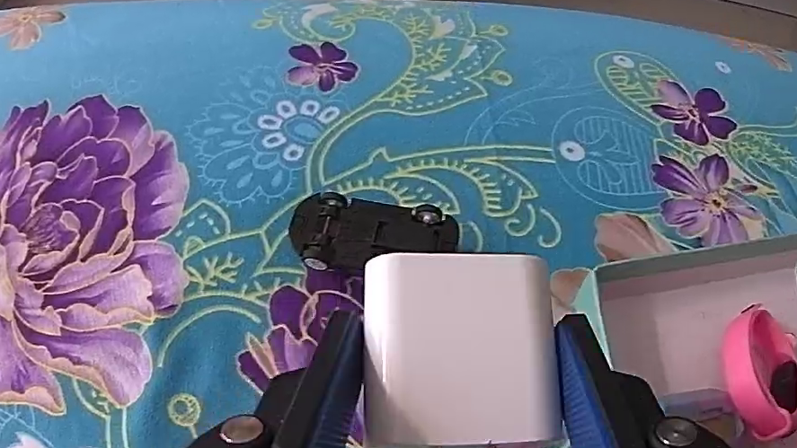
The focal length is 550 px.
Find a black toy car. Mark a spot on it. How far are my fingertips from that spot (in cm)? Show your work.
Where the fingertips would meet: pixel (451, 325), depth ≈ 13.1 cm
Black toy car: pixel (370, 232), depth ≈ 23.6 cm
Ahead = object depth - fingertip depth = 23.6 - 13.1 = 10.5 cm
Right of the fingertips ≈ -3.5 cm
Down from the fingertips ≈ -1.3 cm
Total distance = √(ahead² + right² + down²) = √(10.5² + (-3.5)² + (-1.3)²) = 11.1 cm
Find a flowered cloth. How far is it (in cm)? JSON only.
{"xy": [84, 88], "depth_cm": 29.2}
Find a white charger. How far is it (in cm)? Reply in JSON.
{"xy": [456, 350], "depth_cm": 10.7}
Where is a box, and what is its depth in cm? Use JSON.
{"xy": [757, 259], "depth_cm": 25.9}
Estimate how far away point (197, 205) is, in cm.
25.3
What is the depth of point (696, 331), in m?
0.243
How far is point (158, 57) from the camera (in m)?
0.318
